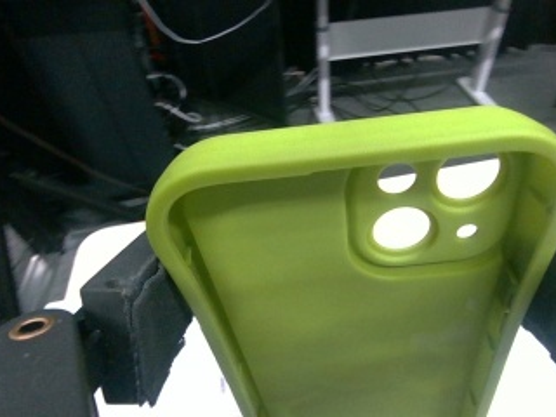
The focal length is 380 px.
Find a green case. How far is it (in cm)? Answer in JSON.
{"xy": [358, 329], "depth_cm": 8.9}
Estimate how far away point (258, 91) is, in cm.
141.2
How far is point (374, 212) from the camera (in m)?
0.072
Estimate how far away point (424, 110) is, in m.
1.739
